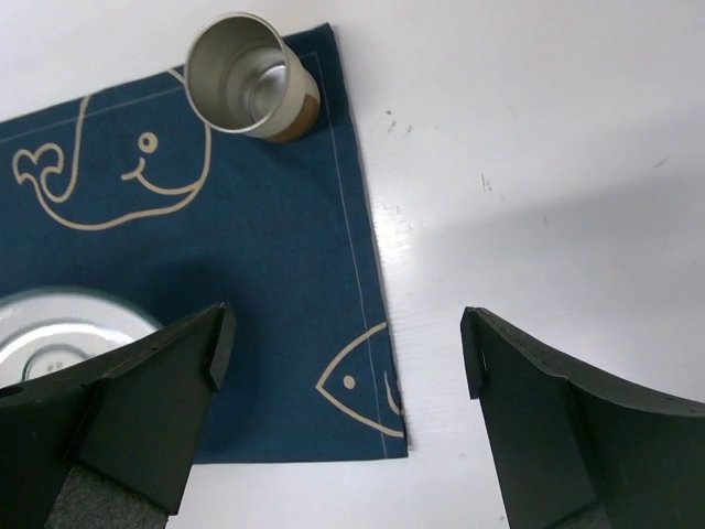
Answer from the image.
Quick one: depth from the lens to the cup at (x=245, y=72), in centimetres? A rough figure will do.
The camera is separated from the cup at (x=245, y=72) by 34 centimetres.
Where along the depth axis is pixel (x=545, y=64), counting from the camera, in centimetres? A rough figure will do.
From the lens, pixel (x=545, y=64) is about 32 centimetres away.
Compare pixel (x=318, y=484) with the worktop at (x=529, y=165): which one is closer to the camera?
Between the worktop at (x=529, y=165) and pixel (x=318, y=484), the nearer to the camera turns out to be the worktop at (x=529, y=165).
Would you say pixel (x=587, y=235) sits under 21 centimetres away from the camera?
No
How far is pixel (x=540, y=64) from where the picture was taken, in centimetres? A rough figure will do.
The distance from the camera to pixel (x=540, y=64) is 32 centimetres.
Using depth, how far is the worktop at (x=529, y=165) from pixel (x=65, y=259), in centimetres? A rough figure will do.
As the crow flies, the worktop at (x=529, y=165) to pixel (x=65, y=259) is 45 centimetres.
